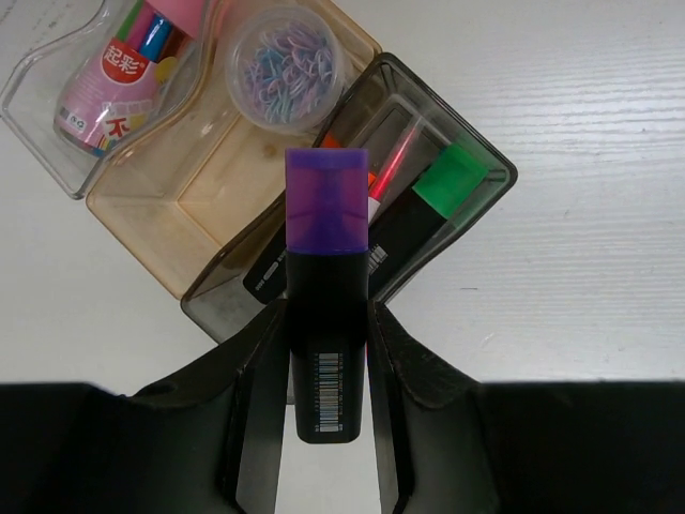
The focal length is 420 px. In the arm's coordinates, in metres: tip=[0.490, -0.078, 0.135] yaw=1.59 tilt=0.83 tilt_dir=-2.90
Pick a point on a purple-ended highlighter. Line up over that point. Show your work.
Purple-ended highlighter: pixel (326, 181)
Where the gripper would land: (329, 308)
Offset right in the image ~ 0.007 m
Offset up in the image ~ 0.043 m
Image right, in the arm's axes = (cos(yaw), sin(yaw)) = (cos(1.59), sin(1.59)) = (-0.019, 1.000)
Image up, in the arm's axes = (-sin(yaw), cos(yaw)) = (-1.000, -0.019)
Move = offset right * image right + offset up * image up = 0.007 * (-0.019, 1.000) + 0.043 * (-1.000, -0.019) = (-0.043, 0.006) m
Goal = tip + move = (0.490, -0.078) + (-0.043, 0.006) = (0.447, -0.072) m
Length of the move = sqrt((-0.043)**2 + 0.006**2) = 0.043 m
Lined up before the move (within 0.02 m)? 0.043 >= 0.02, so no
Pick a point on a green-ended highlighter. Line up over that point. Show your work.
Green-ended highlighter: pixel (429, 203)
Where the gripper would land: (329, 308)
Offset right in the image ~ 0.031 m
Offset up in the image ~ 0.041 m
Image right, in the arm's axes = (cos(yaw), sin(yaw)) = (cos(1.59), sin(1.59)) = (-0.019, 1.000)
Image up, in the arm's axes = (-sin(yaw), cos(yaw)) = (-1.000, -0.019)
Move = offset right * image right + offset up * image up = 0.031 * (-0.019, 1.000) + 0.041 * (-1.000, -0.019) = (-0.042, 0.030) m
Goal = tip + move = (0.490, -0.078) + (-0.042, 0.030) = (0.448, -0.048) m
Length of the move = sqrt((-0.042)**2 + 0.030**2) = 0.052 m
Lined up before the move (within 0.02 m)? 0.052 >= 0.02, so no
